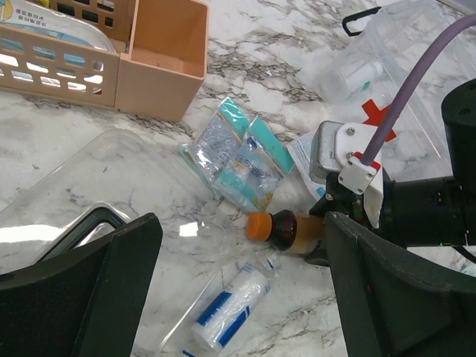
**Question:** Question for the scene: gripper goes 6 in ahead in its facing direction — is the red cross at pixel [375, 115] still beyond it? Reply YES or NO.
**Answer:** YES

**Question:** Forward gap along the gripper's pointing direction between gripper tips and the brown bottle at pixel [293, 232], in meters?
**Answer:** 0.082 m along the approach axis.

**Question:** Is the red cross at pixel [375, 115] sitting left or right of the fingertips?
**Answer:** Should be right.

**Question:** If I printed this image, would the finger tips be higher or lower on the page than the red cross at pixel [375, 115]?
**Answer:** In the image, the finger tips appear lower than the red cross at pixel [375, 115].

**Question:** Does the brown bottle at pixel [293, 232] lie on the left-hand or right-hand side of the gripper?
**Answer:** Right for the brown bottle at pixel [293, 232].

